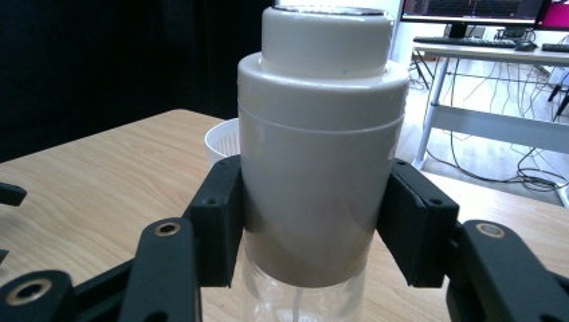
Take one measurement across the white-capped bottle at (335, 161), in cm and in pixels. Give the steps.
Real span ~ 3.9 cm
Edges: (240, 161), (391, 161)
Span in pixels = 391 - 240 = 151 px
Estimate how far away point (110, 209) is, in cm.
36.9
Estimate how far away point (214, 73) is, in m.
1.599
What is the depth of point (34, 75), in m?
1.030
